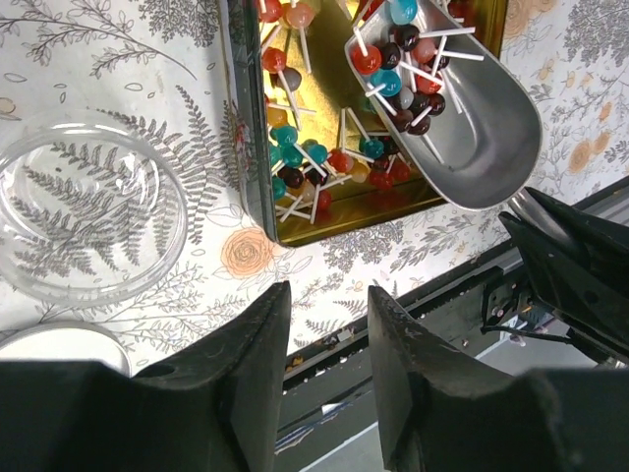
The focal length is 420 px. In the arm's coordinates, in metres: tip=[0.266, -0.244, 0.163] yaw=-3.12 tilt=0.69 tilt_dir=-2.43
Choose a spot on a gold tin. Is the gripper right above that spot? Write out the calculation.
Gold tin: at (245, 128)
Spot straight below the gripper: (198, 179)
Gap right in the image ~ 0.024 m
Gap up in the image ~ 0.033 m
Image right, in the arm's axes = (cos(yaw), sin(yaw)) = (cos(-3.12), sin(-3.12)) = (-1.000, -0.022)
Image up, in the arm's axes = (-sin(yaw), cos(yaw)) = (0.022, -1.000)
Move = gap right * image right + gap up * image up = 0.024 * (-1.000, -0.022) + 0.033 * (0.022, -1.000) = (-0.023, -0.034) m
New position = tip + move = (0.266, -0.244) + (-0.023, -0.034) = (0.243, -0.278) m
Length of the move = sqrt((-0.023)**2 + (-0.034)**2) = 0.041 m
Lined up (within 0.02 m)? 0.041 >= 0.02, so no
